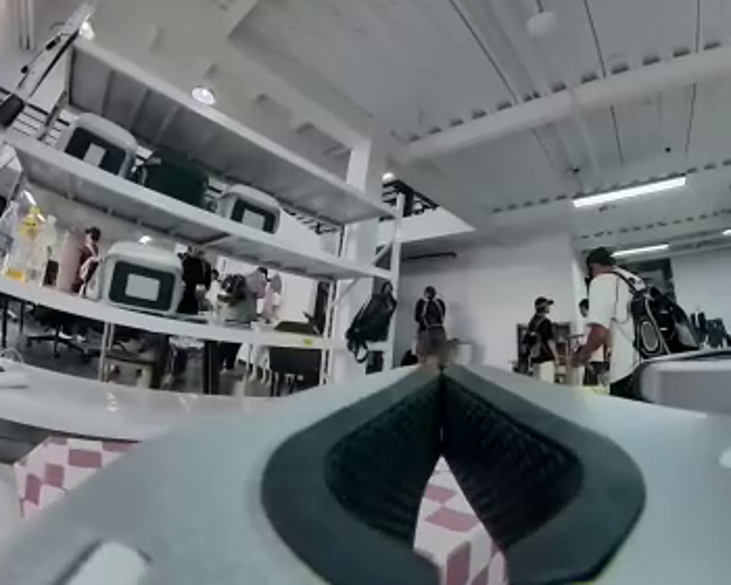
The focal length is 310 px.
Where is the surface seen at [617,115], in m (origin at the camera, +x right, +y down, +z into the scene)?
(2.166, -1.459, 1.875)

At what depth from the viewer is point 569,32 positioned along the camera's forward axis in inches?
50.65

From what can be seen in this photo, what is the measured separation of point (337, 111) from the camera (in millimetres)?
2329

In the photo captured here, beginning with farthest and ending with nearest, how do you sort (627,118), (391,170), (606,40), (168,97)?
(391,170) → (627,118) → (606,40) → (168,97)

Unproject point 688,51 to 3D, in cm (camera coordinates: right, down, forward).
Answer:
(220.7, -157.4, 102.2)

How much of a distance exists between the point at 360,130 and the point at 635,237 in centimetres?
512.2

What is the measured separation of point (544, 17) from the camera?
1036 millimetres

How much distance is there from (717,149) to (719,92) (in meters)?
1.081

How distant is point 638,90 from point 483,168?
1.890m

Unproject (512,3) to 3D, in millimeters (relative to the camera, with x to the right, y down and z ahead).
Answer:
(804, -1682, 1204)

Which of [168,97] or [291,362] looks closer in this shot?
[168,97]

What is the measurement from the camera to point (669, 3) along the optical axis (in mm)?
785

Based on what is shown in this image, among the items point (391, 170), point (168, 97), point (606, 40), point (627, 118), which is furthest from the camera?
point (391, 170)

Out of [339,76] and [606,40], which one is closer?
[606,40]

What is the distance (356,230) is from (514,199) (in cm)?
265.0

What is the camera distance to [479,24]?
1.419 m

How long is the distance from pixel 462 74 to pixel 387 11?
0.760 m

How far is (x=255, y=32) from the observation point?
176.5 centimetres

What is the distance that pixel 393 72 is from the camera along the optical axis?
2.016 metres

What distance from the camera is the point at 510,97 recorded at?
2015 millimetres

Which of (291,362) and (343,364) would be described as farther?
(291,362)

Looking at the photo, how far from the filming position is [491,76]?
6.054ft

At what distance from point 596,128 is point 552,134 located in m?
0.431
